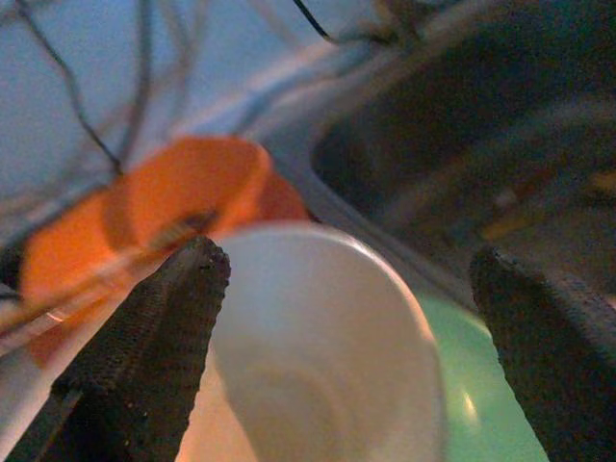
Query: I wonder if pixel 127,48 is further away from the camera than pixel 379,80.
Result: Nope.
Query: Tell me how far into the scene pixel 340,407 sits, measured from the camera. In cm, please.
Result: 15.4 centimetres.
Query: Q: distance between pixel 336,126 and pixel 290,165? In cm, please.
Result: 7.4 centimetres.
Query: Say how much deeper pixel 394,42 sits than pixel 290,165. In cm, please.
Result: 9.9 centimetres.
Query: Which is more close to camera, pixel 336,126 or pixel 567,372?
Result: Pixel 567,372.
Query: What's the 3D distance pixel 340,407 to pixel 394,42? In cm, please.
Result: 46.3 centimetres.
